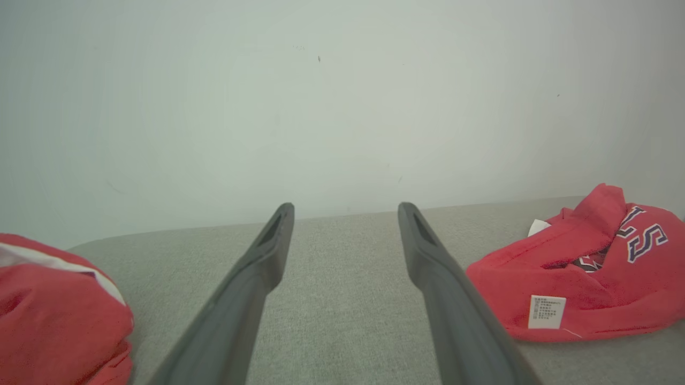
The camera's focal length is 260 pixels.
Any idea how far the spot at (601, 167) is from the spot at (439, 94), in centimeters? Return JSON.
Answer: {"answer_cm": 58.0}
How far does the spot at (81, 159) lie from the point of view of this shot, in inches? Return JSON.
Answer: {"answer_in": 18.1}
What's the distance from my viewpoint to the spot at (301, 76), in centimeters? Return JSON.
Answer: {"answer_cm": 48.2}
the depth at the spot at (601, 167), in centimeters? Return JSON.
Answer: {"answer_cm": 71.6}
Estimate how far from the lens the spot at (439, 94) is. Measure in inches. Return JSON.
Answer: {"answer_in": 21.5}
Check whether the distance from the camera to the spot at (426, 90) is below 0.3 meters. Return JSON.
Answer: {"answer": false}
